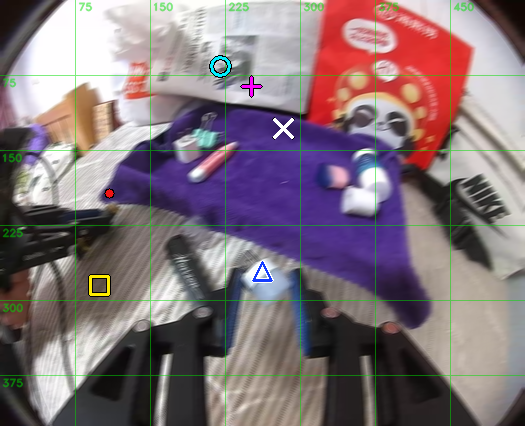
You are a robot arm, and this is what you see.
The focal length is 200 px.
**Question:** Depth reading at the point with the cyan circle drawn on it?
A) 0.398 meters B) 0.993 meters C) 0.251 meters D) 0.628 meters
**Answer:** C

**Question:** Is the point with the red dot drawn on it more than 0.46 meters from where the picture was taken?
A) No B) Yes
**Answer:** A

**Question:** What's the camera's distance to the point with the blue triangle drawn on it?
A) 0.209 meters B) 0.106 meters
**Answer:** B

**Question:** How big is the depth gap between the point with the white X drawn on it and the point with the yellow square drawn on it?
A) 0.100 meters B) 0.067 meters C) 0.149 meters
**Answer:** C

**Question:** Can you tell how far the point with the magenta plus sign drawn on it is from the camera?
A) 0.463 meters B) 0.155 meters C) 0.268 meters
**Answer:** C

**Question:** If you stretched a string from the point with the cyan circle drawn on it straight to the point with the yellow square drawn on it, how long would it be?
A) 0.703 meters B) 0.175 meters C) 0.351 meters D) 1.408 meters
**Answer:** C

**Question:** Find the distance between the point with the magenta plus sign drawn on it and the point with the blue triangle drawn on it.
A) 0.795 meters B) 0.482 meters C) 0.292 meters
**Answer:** C

